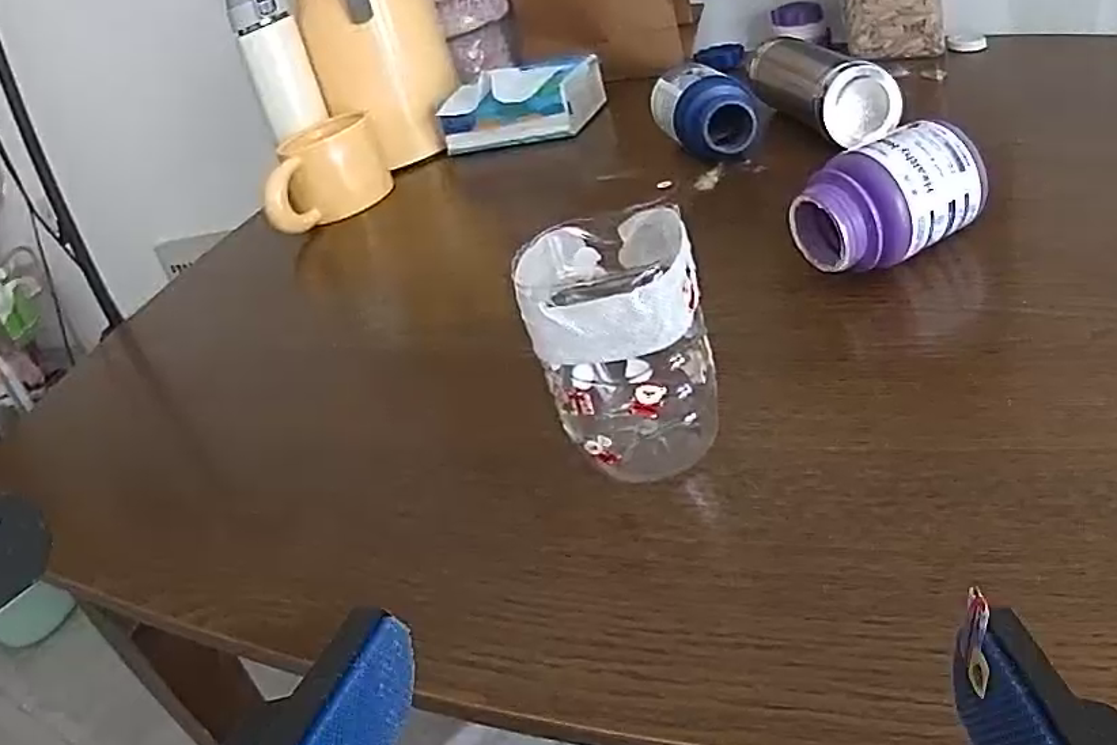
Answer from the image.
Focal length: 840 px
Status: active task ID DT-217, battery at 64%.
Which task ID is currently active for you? The active task ID is DT-217.
Which one is more in the foreground, the blue bottle near column 707, row 109 or the purple bottle near column 890, row 195? Tell me briefly. Closer: the purple bottle
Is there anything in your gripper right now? No, the gripper's jaws are open and nothing is held between them.
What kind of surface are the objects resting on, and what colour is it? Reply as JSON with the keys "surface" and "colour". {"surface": "wooden table", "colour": "brown"}
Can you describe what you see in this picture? A clear decorated container with a white band stands on a brown wooden table in front of my gripper, with open blue and purple bottles, a metal flask, a yellow mug and other household items further back.
I'm about to grab the purple bottle near column 890, row 195. How wide is it in cm? A rough figure will do. Answer in a sentence. It's about 6 centimetres across.
